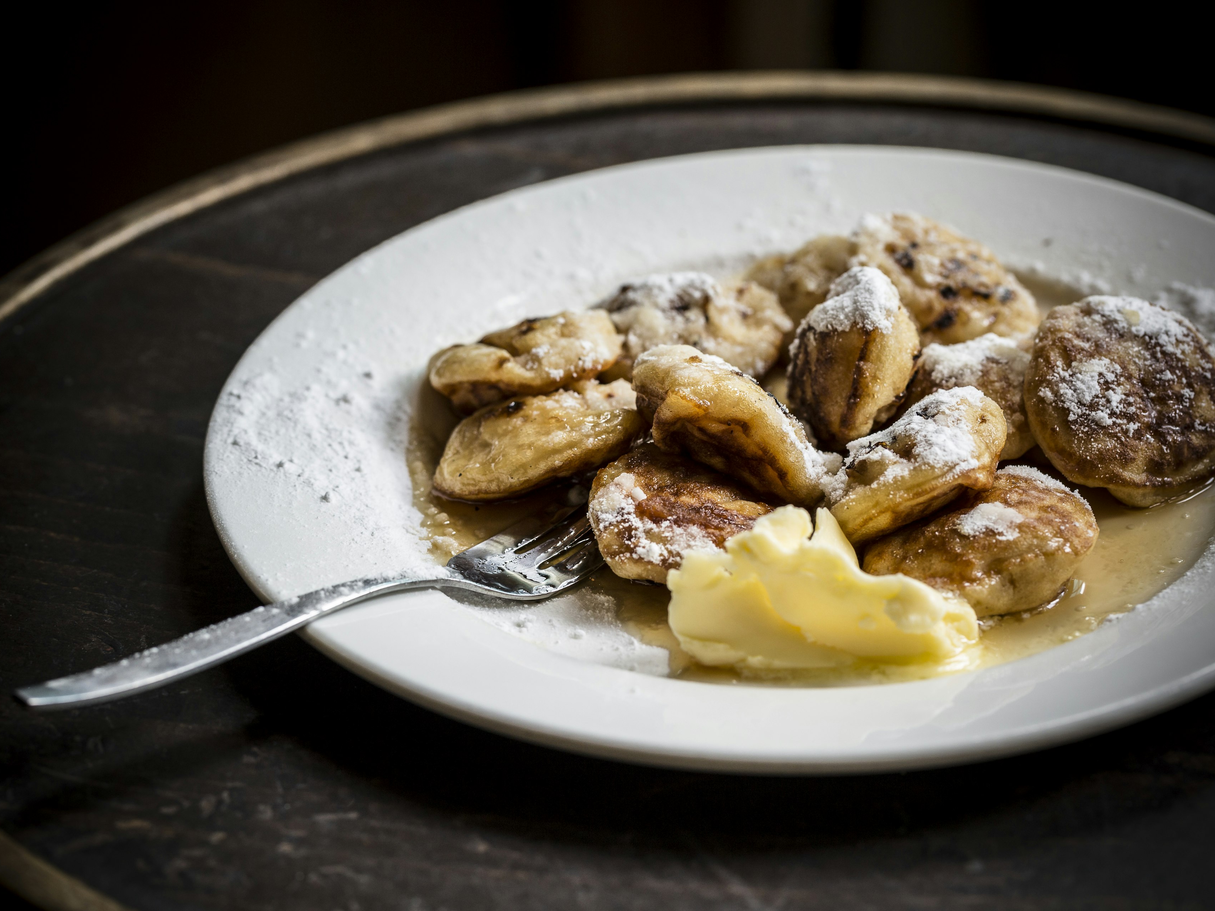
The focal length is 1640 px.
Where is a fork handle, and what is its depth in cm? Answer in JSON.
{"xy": [204, 646], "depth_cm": 33.1}
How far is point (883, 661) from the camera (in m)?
0.348
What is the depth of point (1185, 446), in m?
0.398
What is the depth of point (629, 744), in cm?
31.5
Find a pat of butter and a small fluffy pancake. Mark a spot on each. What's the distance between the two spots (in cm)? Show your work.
Pat of butter: at (806, 603), depth ≈ 34.8 cm
Small fluffy pancake: at (994, 542), depth ≈ 36.3 cm
Gap across the image ≈ 4.5 cm
Depth gap = 36.3 − 34.8 = 1.5 cm
Distance = √(gap across the image² + depth gap²) = √(4.5² + 1.5²) = 4.7 cm
